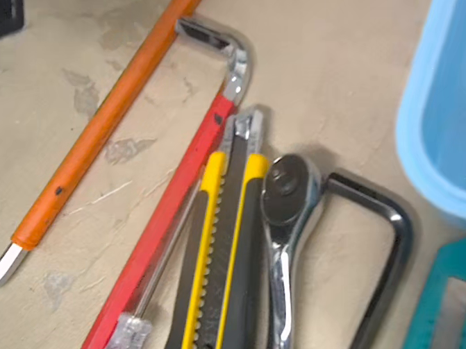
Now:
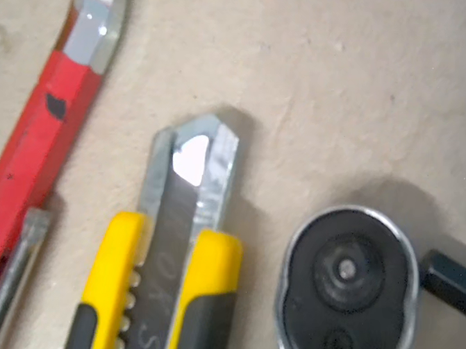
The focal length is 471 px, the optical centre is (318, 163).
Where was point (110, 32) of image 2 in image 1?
[242, 85]
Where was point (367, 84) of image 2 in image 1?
[363, 112]
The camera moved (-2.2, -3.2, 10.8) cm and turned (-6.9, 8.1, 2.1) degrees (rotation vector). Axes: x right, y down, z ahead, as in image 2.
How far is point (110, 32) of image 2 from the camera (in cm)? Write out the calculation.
In image 1: (242, 85)
Lens distortion: small, but non-square pixels can throw off triangulation
Depth ~ 10.8 cm
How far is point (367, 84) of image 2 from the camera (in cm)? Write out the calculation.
In image 1: (363, 112)
Lens distortion: small, but non-square pixels can throw off triangulation
Depth ~ 10.8 cm
